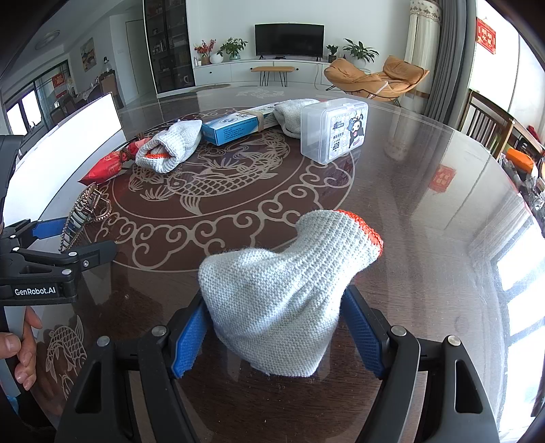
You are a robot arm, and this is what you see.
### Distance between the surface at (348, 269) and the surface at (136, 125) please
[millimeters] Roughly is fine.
501 mm

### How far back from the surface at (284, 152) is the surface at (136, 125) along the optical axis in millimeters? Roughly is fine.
121 mm

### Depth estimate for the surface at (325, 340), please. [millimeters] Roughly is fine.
88 mm

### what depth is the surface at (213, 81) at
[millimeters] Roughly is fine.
2292 mm

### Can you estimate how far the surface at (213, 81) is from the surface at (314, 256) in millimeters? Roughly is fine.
3213 mm

